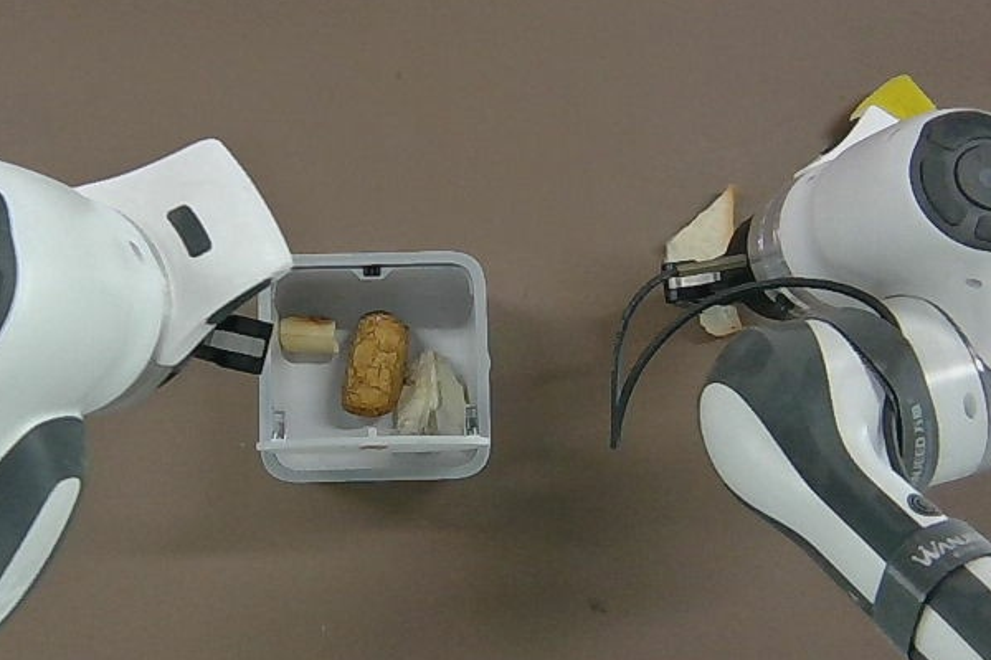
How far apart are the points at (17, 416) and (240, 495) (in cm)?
51.6
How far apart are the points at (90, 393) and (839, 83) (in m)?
0.704
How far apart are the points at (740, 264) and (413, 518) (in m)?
0.303
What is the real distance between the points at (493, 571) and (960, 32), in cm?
55.3
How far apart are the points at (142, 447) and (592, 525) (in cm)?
34.1
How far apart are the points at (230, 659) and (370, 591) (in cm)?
11.5
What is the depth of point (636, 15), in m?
0.885
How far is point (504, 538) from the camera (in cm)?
84.1
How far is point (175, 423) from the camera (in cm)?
84.7
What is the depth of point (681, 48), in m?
0.882
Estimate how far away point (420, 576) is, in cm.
83.8
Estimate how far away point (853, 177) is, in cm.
55.4
